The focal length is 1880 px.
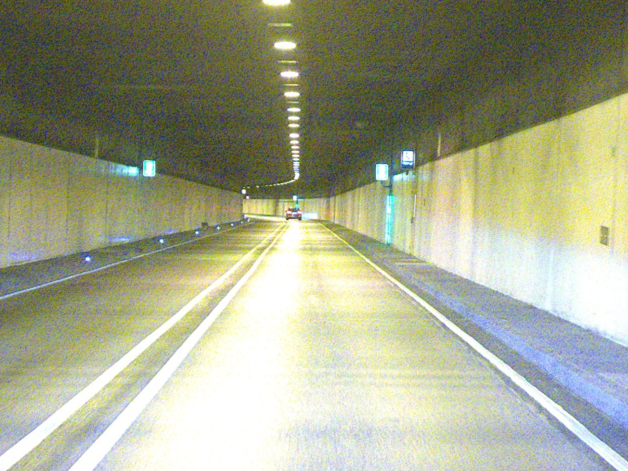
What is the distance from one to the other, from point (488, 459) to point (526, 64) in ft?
66.1

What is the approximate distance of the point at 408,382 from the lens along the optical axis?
53.2 feet

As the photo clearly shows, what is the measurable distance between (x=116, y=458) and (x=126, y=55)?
107 feet

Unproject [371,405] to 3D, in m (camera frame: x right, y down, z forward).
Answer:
(0.44, 1.30, 14.40)

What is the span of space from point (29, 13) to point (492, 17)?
8.35m

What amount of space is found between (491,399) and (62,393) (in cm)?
345

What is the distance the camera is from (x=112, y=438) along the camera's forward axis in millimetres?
12450

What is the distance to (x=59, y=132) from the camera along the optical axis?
4458 centimetres

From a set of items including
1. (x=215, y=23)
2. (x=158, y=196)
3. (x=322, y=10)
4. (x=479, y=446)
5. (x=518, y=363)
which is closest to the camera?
(x=479, y=446)

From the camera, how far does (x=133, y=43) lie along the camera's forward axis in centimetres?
3945

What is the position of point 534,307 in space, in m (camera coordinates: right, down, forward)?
(3.02, 0.99, 25.65)

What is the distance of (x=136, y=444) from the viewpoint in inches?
474

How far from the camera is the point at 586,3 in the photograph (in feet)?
79.7

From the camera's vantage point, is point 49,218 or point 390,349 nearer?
point 390,349

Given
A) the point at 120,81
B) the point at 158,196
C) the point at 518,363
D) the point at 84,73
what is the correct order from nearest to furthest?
the point at 518,363, the point at 84,73, the point at 120,81, the point at 158,196

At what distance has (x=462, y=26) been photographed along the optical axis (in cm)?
3544

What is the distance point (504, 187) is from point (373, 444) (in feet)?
73.2

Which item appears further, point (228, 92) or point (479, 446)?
point (228, 92)

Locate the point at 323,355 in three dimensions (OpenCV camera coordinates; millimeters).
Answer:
(101, 1209, 19173)

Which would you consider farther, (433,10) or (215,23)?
(215,23)

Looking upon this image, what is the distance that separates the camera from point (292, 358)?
1867 centimetres

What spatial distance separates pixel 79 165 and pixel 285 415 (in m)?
35.8

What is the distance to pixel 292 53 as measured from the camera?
4055 cm
